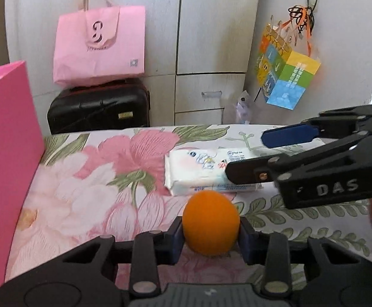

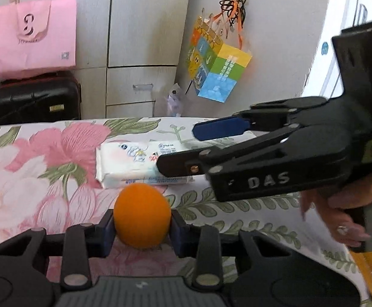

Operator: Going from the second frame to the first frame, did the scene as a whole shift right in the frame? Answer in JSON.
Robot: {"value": "yes"}
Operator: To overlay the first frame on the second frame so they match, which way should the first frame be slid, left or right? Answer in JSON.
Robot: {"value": "left"}
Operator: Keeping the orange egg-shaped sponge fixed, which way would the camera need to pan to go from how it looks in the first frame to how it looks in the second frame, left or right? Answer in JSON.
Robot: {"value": "right"}
